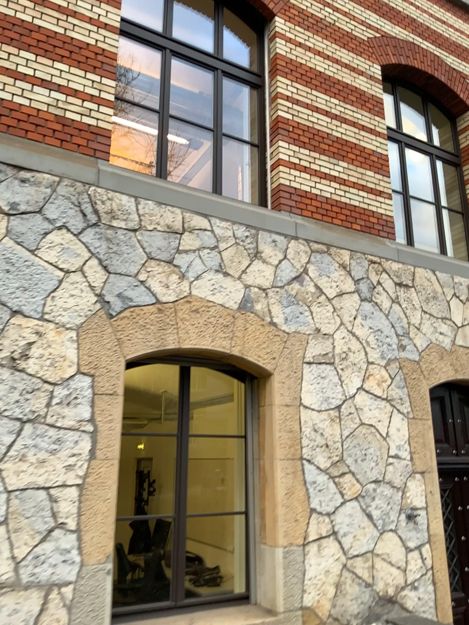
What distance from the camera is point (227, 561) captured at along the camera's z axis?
470cm

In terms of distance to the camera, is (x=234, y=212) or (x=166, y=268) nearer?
(x=166, y=268)

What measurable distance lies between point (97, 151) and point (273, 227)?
1691mm

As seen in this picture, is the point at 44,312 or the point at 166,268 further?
the point at 166,268

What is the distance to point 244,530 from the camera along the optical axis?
4.62 meters

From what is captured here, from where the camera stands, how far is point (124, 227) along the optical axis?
407 cm

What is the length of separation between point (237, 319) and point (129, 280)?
0.97 meters

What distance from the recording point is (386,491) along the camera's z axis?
4.72 metres

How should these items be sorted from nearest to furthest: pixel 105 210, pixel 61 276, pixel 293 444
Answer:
1. pixel 61 276
2. pixel 105 210
3. pixel 293 444

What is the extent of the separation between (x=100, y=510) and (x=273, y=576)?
4.92 feet

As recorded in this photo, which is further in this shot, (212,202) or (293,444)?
(212,202)

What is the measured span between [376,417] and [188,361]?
1.92 m

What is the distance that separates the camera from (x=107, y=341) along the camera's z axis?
12.4 ft

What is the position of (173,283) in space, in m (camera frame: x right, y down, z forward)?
(-0.49, -0.18, 4.22)

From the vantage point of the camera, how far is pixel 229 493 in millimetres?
4887

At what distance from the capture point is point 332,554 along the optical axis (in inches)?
168

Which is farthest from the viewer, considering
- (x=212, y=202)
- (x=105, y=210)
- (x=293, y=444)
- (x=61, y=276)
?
(x=212, y=202)

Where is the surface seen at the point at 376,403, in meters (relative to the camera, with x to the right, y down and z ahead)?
(1.36, 0.92, 4.92)

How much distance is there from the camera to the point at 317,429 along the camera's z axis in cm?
452

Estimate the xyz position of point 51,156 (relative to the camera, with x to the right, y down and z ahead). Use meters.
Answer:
(-1.40, -1.15, 3.98)

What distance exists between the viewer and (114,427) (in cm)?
366

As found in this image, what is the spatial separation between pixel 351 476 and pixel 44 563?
2.60 m

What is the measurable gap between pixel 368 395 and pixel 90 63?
388 centimetres
